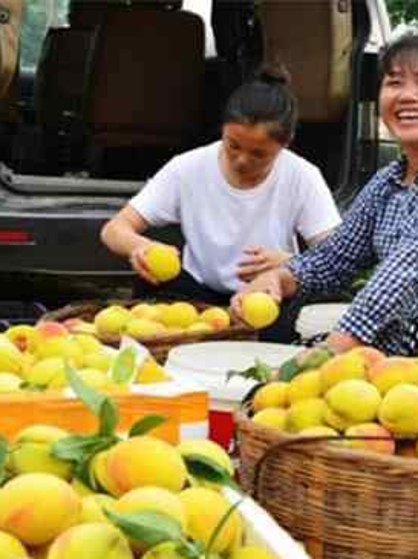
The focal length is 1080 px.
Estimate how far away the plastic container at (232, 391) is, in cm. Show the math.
Opposite edges: (169, 350), (294, 355)
Physical span ≈ 27.0 cm
Apparent span = √((294 − 169)² + (355 − 350)²) = 125 px
Distance = focal length × physical span ÷ apparent span = 1080 × 27.0 ÷ 125 = 233.3 cm
